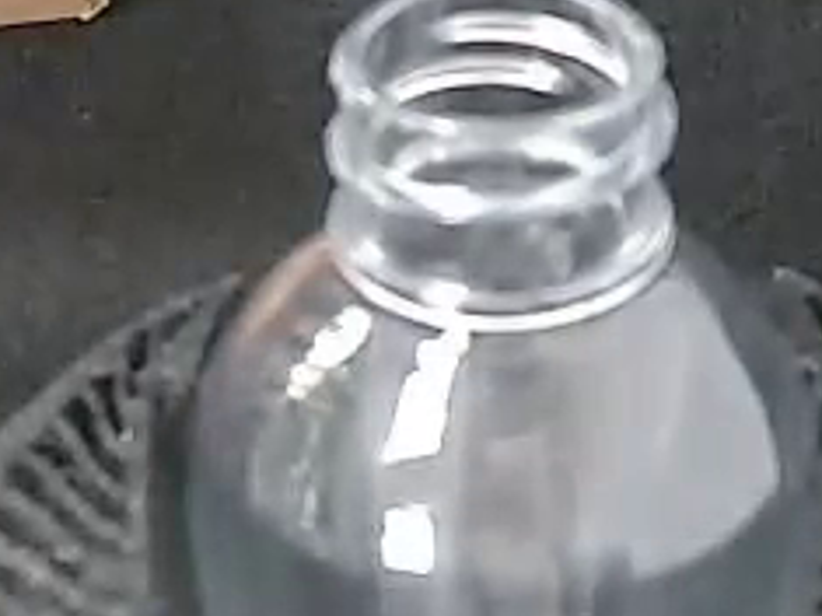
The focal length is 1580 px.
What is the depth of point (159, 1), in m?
0.24
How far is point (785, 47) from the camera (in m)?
0.24
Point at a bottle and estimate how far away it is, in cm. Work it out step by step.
Position in the image: (505, 442)
Endpoints: (190, 481), (813, 481)
Apparent size = 813 − 190 = 623 px
Physical size ≈ 5.0 cm
Distance = focal length × physical size / apparent size = 1580 × 5.0 / 623 = 12.7 cm
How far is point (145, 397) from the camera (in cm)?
13.2
